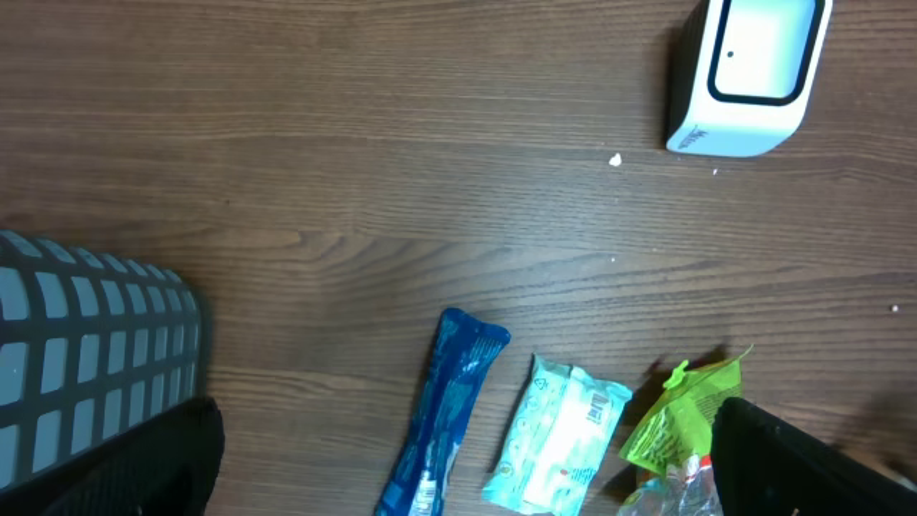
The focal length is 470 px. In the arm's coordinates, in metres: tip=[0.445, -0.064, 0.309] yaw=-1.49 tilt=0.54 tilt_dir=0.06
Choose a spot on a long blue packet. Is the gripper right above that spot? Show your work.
Long blue packet: pixel (473, 341)
Where the gripper would land: (454, 330)
Offset right in the image ≈ 0.015 m
Offset up in the image ≈ -0.008 m
Image right, in the arm's axes = (cos(yaw), sin(yaw)) = (cos(-1.49), sin(-1.49)) = (0.081, -0.997)
Image up, in the arm's axes = (-sin(yaw), cos(yaw)) = (0.997, 0.081)
Move = offset right × image right + offset up × image up = 0.015 × (0.081, -0.997) + (-0.008) × (0.997, 0.081) = (-0.007, -0.016) m
Goal = tip + move = (0.445, -0.064) + (-0.007, -0.016) = (0.438, -0.080) m
Length of the move = √((-0.007)² + (-0.016)²) = 0.017 m
Lined up (within 0.02 m)? 0.017 < 0.02, so yes
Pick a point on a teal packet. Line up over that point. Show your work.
Teal packet: pixel (570, 406)
Where the gripper would land: (454, 330)
Offset right in the image ≈ 0.093 m
Offset up in the image ≈ -0.060 m
Image right, in the arm's axes = (cos(yaw), sin(yaw)) = (cos(-1.49), sin(-1.49)) = (0.081, -0.997)
Image up, in the arm's axes = (-sin(yaw), cos(yaw)) = (0.997, 0.081)
Move = offset right × image right + offset up × image up = 0.093 × (0.081, -0.997) + (-0.060) × (0.997, 0.081) = (-0.052, -0.098) m
Goal = tip + move = (0.445, -0.064) + (-0.052, -0.098) = (0.393, -0.162) m
Length of the move = √((-0.052)² + (-0.098)²) = 0.111 m
Lined up before the move (within 0.02 m)? 0.111 ≥ 0.02, so no
